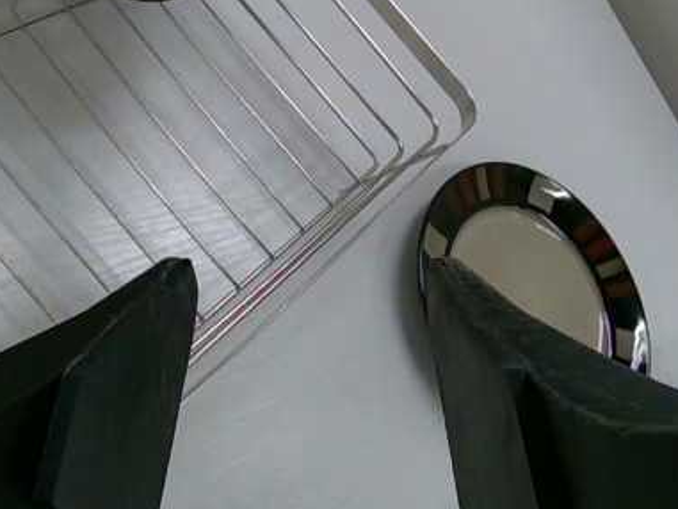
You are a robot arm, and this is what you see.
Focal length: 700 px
How far left or right should I steer the arm to line up with the black plate seen at (483, 187)?
[1] right by 12.0 cm [2] left by 12.0 cm
Answer: 1
How long is a straight line from the fingertips to the rack seen at (20, 134)?
[1] 20.2 cm [2] 29.2 cm
Answer: 2
